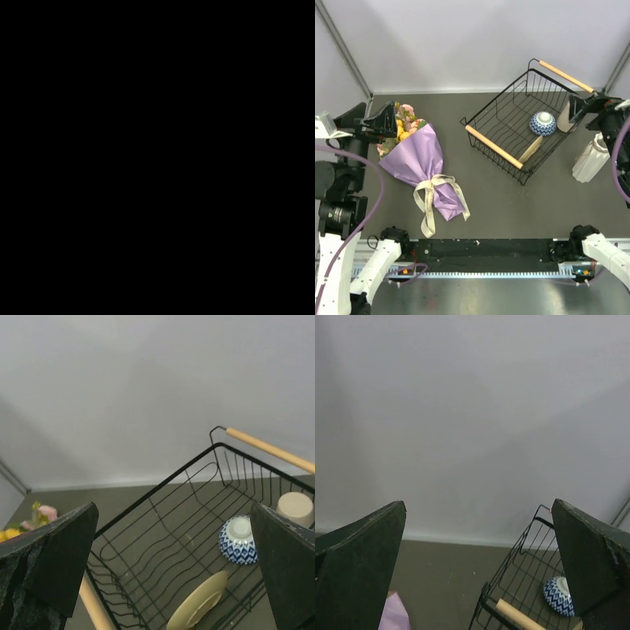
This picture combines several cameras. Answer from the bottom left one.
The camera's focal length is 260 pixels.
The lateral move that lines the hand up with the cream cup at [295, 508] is 22.3 cm to the right.
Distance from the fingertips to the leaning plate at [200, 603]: 37.0 cm.
